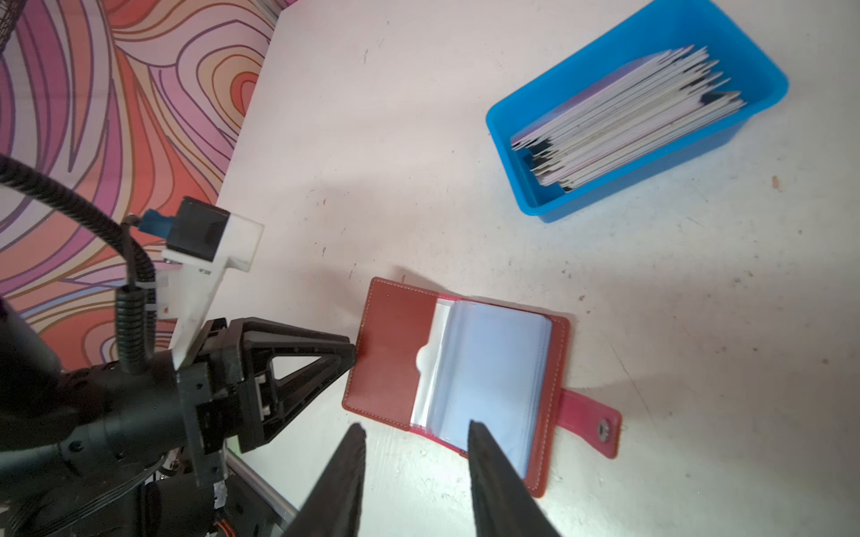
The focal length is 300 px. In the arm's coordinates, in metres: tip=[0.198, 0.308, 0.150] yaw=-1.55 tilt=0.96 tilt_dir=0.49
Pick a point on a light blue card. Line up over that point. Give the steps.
Light blue card: pixel (493, 372)
Spot straight below the gripper: (516, 410)
Offset right in the picture ≈ -0.013 m
Offset up in the picture ≈ 0.022 m
Picture right, in the arm's axes = (cos(yaw), sin(yaw)) = (cos(-1.55), sin(-1.55)) = (0.021, -1.000)
Picture up, in the arm's axes = (-sin(yaw), cos(yaw)) = (1.000, 0.021)
Move = offset right · picture right + offset up · picture up = -0.013 · (0.021, -1.000) + 0.022 · (1.000, 0.021) = (0.022, 0.013) m
New position = tip + move = (0.198, 0.308) + (0.022, 0.013) = (0.220, 0.321) m
Distance to move = √(0.022² + 0.013²) = 0.026 m
Lined up before the move (within 0.02 m)? 0.026 ≥ 0.02, so no
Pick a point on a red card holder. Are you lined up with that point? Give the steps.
Red card holder: pixel (395, 343)
Spot straight below the gripper: (516, 410)
Offset right in the picture ≈ -0.085 m
Offset up in the picture ≈ 0.044 m
Picture right, in the arm's axes = (cos(yaw), sin(yaw)) = (cos(-1.55), sin(-1.55)) = (0.021, -1.000)
Picture up, in the arm's axes = (-sin(yaw), cos(yaw)) = (1.000, 0.021)
Move = offset right · picture right + offset up · picture up = -0.085 · (0.021, -1.000) + 0.044 · (1.000, 0.021) = (0.042, 0.086) m
New position = tip + move = (0.198, 0.308) + (0.042, 0.086) = (0.240, 0.394) m
Distance to move = √(0.042² + 0.086²) = 0.096 m
Lined up (within 0.02 m)? 0.096 ≥ 0.02, so no
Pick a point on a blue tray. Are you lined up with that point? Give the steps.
Blue tray: pixel (512, 153)
Spot straight below the gripper: (516, 410)
Offset right in the picture ≈ 0.025 m
Offset up in the picture ≈ 0.161 m
Picture right, in the arm's axes = (cos(yaw), sin(yaw)) = (cos(-1.55), sin(-1.55)) = (0.021, -1.000)
Picture up, in the arm's axes = (-sin(yaw), cos(yaw)) = (1.000, 0.021)
Move = offset right · picture right + offset up · picture up = 0.025 · (0.021, -1.000) + 0.161 · (1.000, 0.021) = (0.162, -0.022) m
New position = tip + move = (0.198, 0.308) + (0.162, -0.022) = (0.360, 0.286) m
Distance to move = √(0.162² + (-0.022)²) = 0.163 m
Lined up (within 0.02 m)? 0.163 ≥ 0.02, so no
